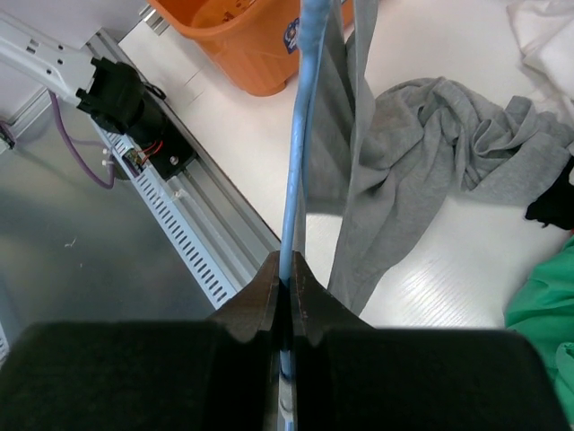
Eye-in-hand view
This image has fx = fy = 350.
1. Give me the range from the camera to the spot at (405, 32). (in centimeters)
About 50.7 centimeters.
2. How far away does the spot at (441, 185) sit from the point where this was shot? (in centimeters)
About 39.7 centimeters.
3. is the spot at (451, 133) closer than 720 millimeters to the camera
Yes.
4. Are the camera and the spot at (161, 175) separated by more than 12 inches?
Yes.
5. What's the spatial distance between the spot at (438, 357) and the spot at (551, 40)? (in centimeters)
About 51.4 centimeters.
